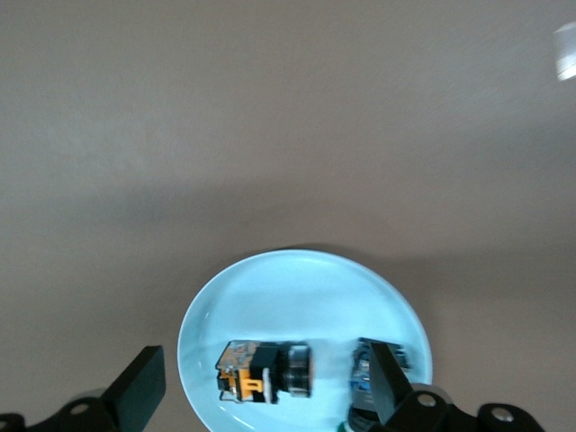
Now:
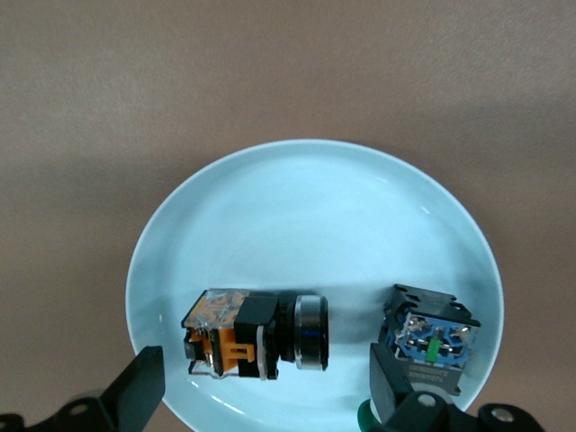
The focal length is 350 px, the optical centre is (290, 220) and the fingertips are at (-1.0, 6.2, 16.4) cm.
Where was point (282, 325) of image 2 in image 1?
[280, 367]
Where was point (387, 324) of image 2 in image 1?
[354, 365]
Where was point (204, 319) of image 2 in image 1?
[230, 363]
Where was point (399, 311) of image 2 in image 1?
[359, 358]
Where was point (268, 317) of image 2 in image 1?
[271, 361]
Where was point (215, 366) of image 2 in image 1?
[237, 395]
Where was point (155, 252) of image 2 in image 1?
[197, 316]
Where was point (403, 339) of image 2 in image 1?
[360, 377]
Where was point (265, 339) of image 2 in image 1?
[269, 377]
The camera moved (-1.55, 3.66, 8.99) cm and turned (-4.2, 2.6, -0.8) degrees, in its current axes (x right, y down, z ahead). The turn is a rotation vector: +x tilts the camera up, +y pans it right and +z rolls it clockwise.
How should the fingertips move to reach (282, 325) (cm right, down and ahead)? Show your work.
In image 1: (280, 367)
Lens distortion: small
Without the rotation = (280, 367) rotated by (4.2, -2.6, 0.8) degrees = (263, 338)
Parallax in x = 263 − 282 = -19 px
Pixels from centre = 263 − 290 = -27 px
Depth = (focal length × move right − pixels from centre × move ahead) ÷ parallax = (350 × (-1.55) − (-27) × 8.99) ÷ (-19) = (-542.5 − (-242.73)) ÷ (-19) = -299.77 ÷ (-19) = 15.8 cm
Right of the camera = (x − centre x) × depth ÷ focal length = (282 − 290) × 15.8 ÷ 350 = -0.4 cm
Down from the camera = (y − centre y) × depth ÷ focal length = (325 − 220) × 15.8 ÷ 350 = 4.7 cm
From the fingertips = (right, down, depth) − fingertips = (-0.4, 4.7, 15.8) − (-1.0, 6.2, 16.4) = (0.6, -1.5, -0.6) cm
Is that point where the fingertips would close? maybe
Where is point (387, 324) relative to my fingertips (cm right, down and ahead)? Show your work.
In image 1: (354, 365)
Lens distortion: small
Without the rotation = (354, 365) rotated by (4.2, -2.6, 0.8) degrees = (334, 336)
Parallax in x = 334 − 387 = -53 px
Pixels from centre = 334 − 290 = 44 px
Depth = (focal length × move right − pixels from centre × move ahead) ÷ parallax = (350 × (-1.55) − 44 × 8.99) ÷ (-53) = (-542.5 − 395.56) ÷ (-53) = -938.06 ÷ (-53) = 17.7 cm
Right of the camera = (x − centre x) × depth ÷ focal length = (387 − 290) × 17.7 ÷ 350 = 4.9 cm
Down from the camera = (y − centre y) × depth ÷ focal length = (324 − 220) × 17.7 ÷ 350 = 5.3 cm
From the fingertips = (right, down, depth) − fingertips = (4.9, 5.3, 17.7) − (-1.0, 6.2, 16.4) = (5.9, -0.9, 1.3) cm
Is that point where the fingertips would close? no
